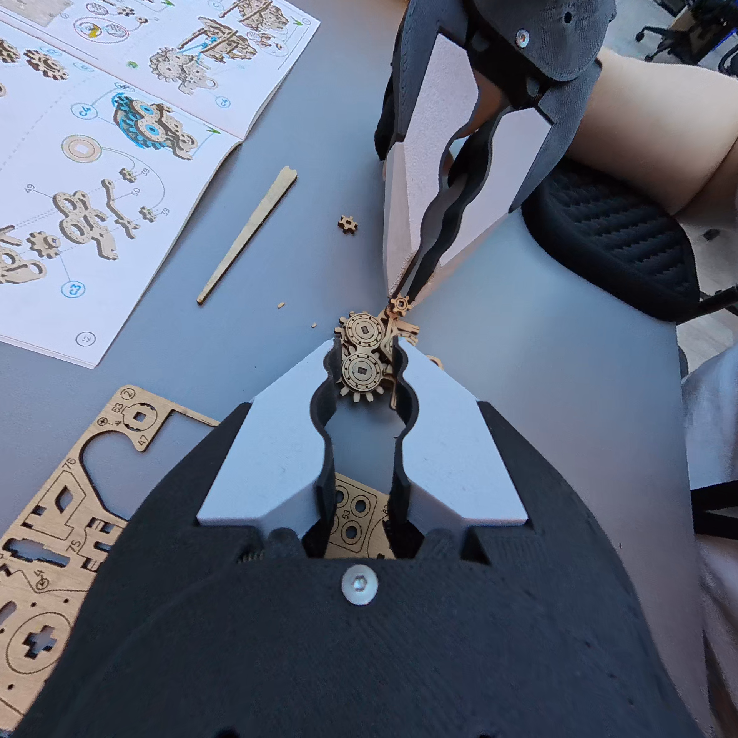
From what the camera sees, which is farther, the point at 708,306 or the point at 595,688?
the point at 708,306

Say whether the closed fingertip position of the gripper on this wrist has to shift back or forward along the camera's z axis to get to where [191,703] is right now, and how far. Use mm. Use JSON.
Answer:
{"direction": "back", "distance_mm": 114}

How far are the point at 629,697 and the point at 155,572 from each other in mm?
73

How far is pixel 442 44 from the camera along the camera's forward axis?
123 millimetres

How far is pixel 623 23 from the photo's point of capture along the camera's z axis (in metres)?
3.011

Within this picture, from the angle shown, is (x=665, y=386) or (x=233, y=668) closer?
(x=233, y=668)

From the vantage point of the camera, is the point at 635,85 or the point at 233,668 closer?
the point at 233,668

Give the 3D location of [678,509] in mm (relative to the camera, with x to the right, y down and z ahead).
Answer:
(204, 93, 204)

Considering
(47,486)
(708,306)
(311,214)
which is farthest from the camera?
(708,306)

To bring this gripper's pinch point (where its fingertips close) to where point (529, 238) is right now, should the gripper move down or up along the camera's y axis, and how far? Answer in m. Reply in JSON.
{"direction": "up", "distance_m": 0.089}

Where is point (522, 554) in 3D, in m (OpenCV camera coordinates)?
(0.029, 0.034, 0.058)

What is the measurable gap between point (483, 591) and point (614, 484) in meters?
0.201

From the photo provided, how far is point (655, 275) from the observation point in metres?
0.252

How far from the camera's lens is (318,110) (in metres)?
0.213

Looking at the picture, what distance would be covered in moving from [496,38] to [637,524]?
263mm

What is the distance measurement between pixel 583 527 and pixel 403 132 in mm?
148

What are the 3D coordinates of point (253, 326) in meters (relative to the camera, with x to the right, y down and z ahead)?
(-0.056, -0.021, 0.152)

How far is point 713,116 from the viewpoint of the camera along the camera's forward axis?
9.73 inches

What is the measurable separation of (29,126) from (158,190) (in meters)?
0.057

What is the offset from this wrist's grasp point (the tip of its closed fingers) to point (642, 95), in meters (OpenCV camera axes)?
(0.209, -0.194, 0.083)

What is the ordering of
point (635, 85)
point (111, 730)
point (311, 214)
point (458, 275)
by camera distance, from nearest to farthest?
point (111, 730) < point (311, 214) < point (458, 275) < point (635, 85)

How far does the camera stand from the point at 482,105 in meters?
0.155

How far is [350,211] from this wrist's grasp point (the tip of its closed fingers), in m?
0.095

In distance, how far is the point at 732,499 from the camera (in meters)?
0.194

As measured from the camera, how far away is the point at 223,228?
162mm

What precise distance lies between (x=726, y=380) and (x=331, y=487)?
0.311 m

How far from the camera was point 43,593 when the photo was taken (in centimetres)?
10.0
